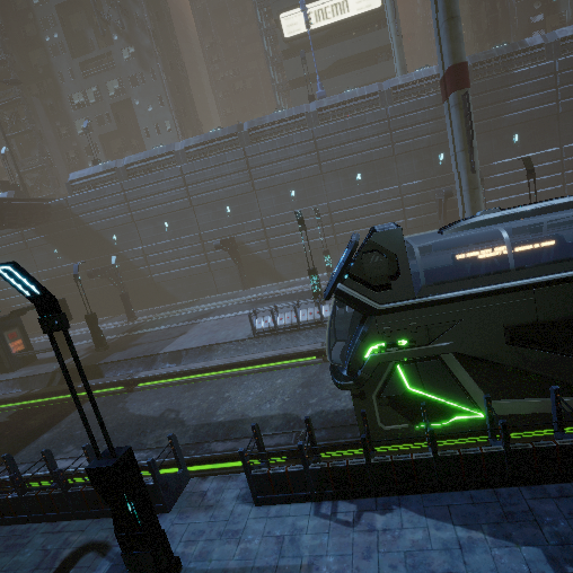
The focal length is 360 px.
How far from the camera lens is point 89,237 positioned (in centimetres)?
3610

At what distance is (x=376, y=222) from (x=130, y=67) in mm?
37381

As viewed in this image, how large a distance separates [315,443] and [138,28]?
5314 cm

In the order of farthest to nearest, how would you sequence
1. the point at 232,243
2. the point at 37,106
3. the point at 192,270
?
the point at 37,106 > the point at 192,270 > the point at 232,243

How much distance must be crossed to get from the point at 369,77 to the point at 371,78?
0.87 ft

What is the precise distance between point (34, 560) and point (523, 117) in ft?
113

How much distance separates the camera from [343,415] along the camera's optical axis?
11523 millimetres

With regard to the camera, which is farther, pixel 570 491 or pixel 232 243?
pixel 232 243

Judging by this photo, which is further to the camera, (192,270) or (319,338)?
(192,270)

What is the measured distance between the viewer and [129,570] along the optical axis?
5.95m

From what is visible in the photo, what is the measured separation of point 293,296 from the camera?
25867 mm

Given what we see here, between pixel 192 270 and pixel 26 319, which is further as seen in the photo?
pixel 26 319

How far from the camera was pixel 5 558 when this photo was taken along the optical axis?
776cm

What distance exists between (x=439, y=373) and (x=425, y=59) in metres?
79.2

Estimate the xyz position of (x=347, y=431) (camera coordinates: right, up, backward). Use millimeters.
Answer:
(1657, -3861, -9452)

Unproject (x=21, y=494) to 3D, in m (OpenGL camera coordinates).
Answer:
(-5.97, -4.73, -8.52)

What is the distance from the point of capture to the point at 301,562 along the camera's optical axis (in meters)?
5.81

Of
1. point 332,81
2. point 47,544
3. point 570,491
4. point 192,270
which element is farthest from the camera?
point 332,81

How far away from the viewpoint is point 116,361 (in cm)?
2067

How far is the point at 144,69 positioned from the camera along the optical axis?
45357mm

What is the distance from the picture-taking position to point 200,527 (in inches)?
281

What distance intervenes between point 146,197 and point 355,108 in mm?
20017

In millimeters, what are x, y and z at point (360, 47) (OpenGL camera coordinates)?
(7799, 24820, -37575)
